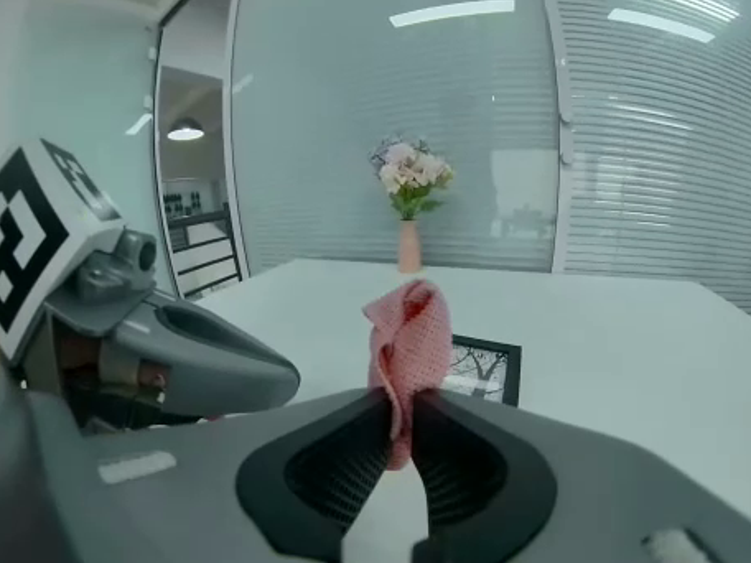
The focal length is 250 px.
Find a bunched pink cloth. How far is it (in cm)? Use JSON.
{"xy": [410, 330], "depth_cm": 10.7}
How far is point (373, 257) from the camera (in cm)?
72.6
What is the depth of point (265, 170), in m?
0.76
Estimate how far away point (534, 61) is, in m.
0.45
